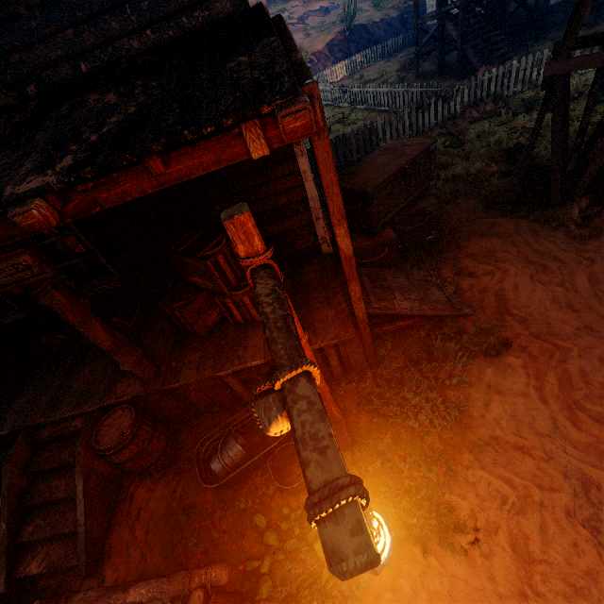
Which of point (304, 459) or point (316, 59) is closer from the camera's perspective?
point (304, 459)

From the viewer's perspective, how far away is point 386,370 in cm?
451

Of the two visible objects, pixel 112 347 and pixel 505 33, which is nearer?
pixel 112 347

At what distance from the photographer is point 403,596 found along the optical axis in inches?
111

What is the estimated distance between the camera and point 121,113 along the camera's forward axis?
7.87 feet

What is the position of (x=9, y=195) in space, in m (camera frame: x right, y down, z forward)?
(-2.00, -0.73, 2.07)

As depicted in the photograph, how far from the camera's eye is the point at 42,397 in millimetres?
4750

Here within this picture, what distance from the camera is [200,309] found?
14.8ft

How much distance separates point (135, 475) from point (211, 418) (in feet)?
4.36

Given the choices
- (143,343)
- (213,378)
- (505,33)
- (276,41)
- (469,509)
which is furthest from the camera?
(505,33)

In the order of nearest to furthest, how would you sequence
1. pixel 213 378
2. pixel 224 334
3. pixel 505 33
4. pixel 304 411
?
pixel 304 411 < pixel 213 378 < pixel 224 334 < pixel 505 33

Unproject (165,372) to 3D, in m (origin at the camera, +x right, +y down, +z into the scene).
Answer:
(-1.97, 1.02, 4.36)

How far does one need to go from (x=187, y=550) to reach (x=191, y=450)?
46.9 inches

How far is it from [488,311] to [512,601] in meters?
3.22

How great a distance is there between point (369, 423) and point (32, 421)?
4.89 m

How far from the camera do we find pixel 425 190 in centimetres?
606

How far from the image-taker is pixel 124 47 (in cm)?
330

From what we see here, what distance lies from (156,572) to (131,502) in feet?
3.36

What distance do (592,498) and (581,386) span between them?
1.25 m

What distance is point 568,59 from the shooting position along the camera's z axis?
461 cm

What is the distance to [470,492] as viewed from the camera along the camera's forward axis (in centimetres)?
325

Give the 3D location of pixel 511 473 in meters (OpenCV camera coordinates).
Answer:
(2.27, 1.85, 3.26)

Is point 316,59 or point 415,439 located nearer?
point 415,439
